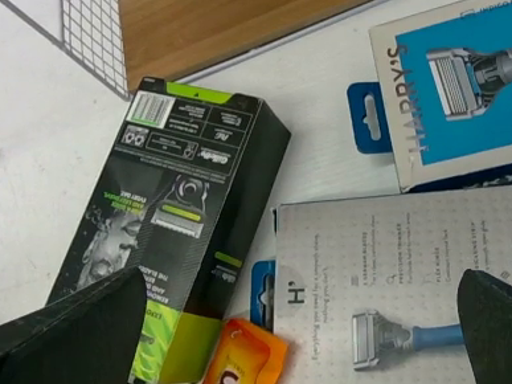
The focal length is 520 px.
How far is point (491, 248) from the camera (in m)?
0.274
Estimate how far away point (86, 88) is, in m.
0.445
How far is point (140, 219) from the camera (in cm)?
32.2
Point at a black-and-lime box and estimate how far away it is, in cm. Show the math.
Position in the image: (176, 208)
Endpoints: (93, 196), (244, 257)
Span in the image = sqrt((244 - 93)**2 + (257 - 196)**2) = 163 px
Real span ~ 10.6 cm
Depth = focal length * real span / span in the image = 520 * 10.6 / 163 = 33.8 cm
